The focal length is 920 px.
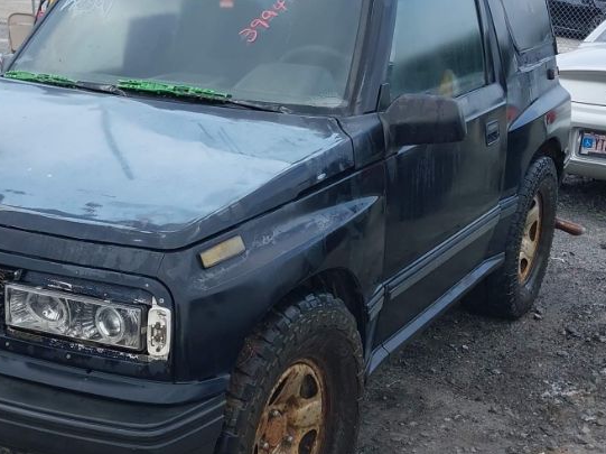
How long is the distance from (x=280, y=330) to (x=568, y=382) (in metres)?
2.40

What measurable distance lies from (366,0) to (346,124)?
554 mm

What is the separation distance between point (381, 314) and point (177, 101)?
1022 millimetres

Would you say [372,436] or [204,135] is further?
[372,436]

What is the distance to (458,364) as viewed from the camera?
454 centimetres

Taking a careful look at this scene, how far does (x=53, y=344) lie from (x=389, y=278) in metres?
1.36

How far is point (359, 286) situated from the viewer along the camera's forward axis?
2.95 metres

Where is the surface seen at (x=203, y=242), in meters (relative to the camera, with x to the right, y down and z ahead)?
(-0.25, 0.04, 2.27)

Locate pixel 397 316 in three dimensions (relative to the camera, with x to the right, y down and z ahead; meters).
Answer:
(0.34, 0.33, 3.41)

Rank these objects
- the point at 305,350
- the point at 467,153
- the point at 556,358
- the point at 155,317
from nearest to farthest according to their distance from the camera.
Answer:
the point at 155,317 → the point at 305,350 → the point at 467,153 → the point at 556,358

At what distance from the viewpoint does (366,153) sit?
117 inches

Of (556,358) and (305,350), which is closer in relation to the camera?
(305,350)

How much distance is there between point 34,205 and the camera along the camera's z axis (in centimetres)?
232

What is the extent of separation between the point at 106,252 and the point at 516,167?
8.84ft

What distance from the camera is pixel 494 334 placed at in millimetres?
4931

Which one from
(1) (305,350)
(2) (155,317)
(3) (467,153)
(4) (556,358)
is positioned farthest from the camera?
(4) (556,358)

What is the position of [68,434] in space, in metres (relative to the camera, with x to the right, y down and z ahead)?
(-0.56, 0.50, 2.14)

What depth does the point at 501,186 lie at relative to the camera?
4289mm

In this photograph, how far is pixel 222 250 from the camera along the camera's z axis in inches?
91.2

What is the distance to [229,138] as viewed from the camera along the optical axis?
281 centimetres

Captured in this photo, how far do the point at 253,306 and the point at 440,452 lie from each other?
1641 millimetres

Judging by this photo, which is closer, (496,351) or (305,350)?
(305,350)

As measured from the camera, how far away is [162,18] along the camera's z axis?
3.43 m
